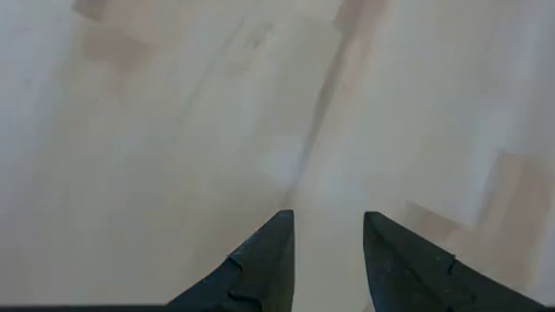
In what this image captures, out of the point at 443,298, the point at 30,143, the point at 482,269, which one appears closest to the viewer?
the point at 443,298

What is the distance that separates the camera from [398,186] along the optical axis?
7.41 inches

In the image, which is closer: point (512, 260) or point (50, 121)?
point (50, 121)

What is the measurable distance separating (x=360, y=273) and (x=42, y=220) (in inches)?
5.63

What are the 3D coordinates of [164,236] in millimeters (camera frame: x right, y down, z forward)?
(-49, 36, 168)

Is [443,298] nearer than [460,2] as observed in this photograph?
Yes

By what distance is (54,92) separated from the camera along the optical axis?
0.538ft

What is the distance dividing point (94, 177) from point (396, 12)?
16.6 cm

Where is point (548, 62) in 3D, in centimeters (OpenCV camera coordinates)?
(15.7, -5.4, 21.0)

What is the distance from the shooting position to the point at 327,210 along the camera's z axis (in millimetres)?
181

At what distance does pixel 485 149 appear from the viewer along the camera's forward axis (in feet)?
0.651

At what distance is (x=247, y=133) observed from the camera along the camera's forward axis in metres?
0.177

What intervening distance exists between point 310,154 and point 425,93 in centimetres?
7.1

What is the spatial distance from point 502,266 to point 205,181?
0.535 ft

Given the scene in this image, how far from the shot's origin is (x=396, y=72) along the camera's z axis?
192mm

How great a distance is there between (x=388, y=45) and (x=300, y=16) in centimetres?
4.7

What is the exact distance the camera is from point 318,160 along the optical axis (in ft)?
0.597

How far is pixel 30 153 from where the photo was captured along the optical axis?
16.1 cm

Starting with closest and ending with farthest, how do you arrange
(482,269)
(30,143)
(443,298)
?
(443,298) < (30,143) < (482,269)

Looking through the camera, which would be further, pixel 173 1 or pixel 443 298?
pixel 173 1

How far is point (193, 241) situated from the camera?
17.0 cm

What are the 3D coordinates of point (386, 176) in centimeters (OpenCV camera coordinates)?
(5.5, 1.0, 18.7)

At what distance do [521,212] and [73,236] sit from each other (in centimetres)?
22.4
